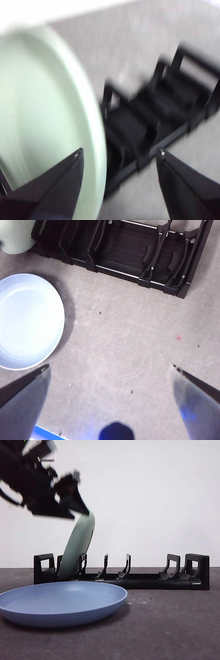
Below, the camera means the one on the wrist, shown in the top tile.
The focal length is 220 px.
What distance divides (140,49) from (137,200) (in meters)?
0.357

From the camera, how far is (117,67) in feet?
1.536

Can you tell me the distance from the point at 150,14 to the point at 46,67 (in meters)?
0.550

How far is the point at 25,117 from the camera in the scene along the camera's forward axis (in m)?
0.246

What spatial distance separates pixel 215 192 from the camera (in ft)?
0.260

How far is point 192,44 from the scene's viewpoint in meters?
0.559

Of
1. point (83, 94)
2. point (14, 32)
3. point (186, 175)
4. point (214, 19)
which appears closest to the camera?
point (186, 175)

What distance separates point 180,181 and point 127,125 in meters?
0.241

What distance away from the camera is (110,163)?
0.269m

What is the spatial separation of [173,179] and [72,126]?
11.0cm

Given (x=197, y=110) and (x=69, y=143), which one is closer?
(x=69, y=143)

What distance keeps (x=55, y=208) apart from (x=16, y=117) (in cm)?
19.0

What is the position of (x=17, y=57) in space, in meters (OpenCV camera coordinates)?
(-0.090, -0.051, 0.222)

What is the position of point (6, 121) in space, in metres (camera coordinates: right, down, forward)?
(-0.118, 0.013, 0.261)

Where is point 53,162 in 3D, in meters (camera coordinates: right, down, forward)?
(-0.055, 0.051, 0.220)

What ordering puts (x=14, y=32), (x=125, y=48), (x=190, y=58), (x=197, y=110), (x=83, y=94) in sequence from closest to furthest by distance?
(x=83, y=94)
(x=14, y=32)
(x=197, y=110)
(x=190, y=58)
(x=125, y=48)

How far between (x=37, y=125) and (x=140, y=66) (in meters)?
0.301

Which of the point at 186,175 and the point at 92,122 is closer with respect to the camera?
the point at 186,175

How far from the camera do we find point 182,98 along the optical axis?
0.374 m

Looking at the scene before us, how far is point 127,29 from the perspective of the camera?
584 mm

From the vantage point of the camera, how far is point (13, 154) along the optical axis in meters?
0.254

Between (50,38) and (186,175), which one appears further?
(50,38)

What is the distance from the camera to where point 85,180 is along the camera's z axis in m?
0.166
